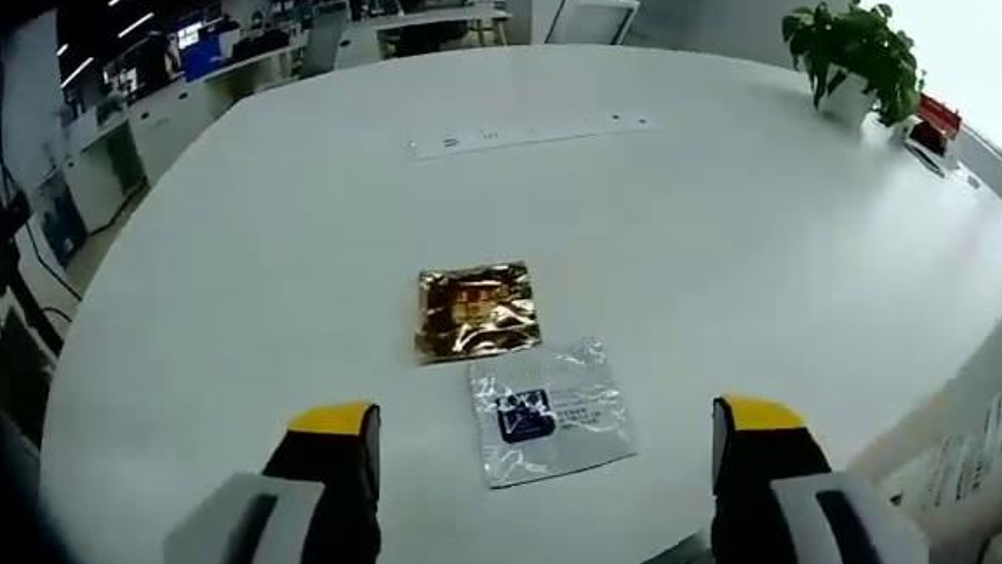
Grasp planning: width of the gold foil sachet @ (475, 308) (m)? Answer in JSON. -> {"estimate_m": 0.061}
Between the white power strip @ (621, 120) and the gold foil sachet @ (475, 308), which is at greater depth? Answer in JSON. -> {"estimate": "white power strip"}
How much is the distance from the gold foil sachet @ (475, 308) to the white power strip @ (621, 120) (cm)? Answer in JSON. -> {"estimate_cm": 31.7}
